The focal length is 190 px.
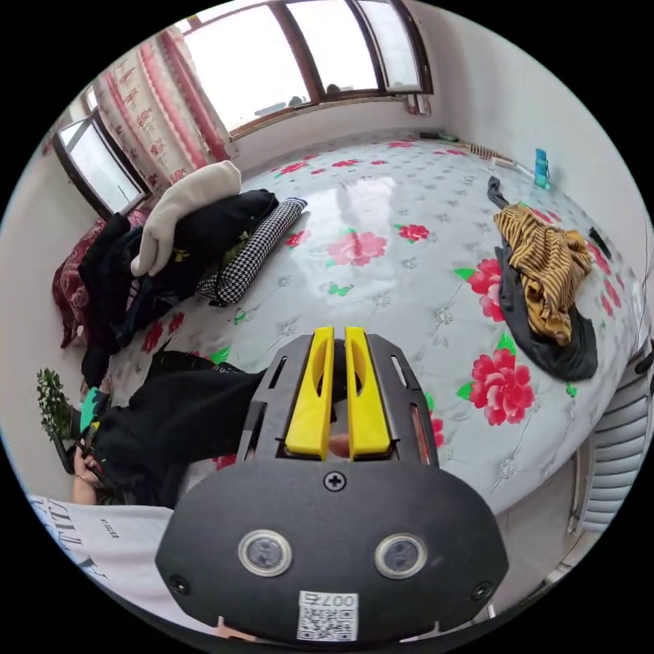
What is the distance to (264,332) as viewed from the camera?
395mm

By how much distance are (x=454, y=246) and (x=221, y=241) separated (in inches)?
22.21

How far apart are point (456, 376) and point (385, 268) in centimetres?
26.5

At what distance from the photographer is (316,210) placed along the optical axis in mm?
588

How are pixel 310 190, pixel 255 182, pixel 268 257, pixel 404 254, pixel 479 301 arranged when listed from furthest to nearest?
pixel 255 182 > pixel 310 190 > pixel 268 257 > pixel 404 254 > pixel 479 301

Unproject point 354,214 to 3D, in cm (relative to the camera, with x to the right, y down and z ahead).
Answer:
(8.0, -36.4, 52.2)

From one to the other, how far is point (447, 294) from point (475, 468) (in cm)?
31.7

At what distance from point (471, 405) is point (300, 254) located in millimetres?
509

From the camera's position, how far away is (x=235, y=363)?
37.8cm

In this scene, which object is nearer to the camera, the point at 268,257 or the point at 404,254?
the point at 404,254

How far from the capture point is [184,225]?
1.069 ft

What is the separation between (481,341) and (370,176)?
78.9 cm

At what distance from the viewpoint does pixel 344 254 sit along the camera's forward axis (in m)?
0.446

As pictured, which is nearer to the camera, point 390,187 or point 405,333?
point 405,333

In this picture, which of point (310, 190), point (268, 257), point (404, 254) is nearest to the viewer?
point (404, 254)

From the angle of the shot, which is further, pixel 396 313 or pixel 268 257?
pixel 268 257

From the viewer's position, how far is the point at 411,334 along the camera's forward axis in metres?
0.319

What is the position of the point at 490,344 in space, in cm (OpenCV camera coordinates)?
(29.4, 2.0, 27.2)

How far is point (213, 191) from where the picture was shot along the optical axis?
35.6cm

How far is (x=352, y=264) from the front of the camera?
424 millimetres

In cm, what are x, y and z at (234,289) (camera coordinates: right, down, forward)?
(-23.1, -10.7, 42.7)

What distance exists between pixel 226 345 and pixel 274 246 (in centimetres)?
33.1

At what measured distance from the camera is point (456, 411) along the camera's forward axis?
245 mm
